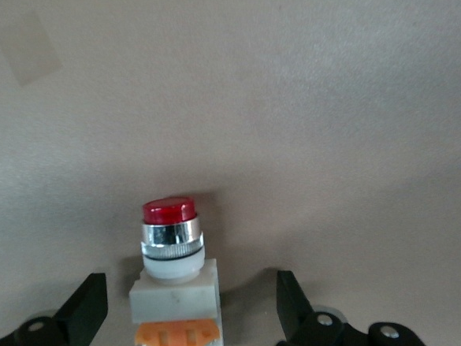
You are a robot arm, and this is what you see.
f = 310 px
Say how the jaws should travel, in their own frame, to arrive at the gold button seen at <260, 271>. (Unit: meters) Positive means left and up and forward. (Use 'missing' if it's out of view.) missing
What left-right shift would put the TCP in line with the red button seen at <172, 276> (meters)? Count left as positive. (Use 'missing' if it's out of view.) 0.007
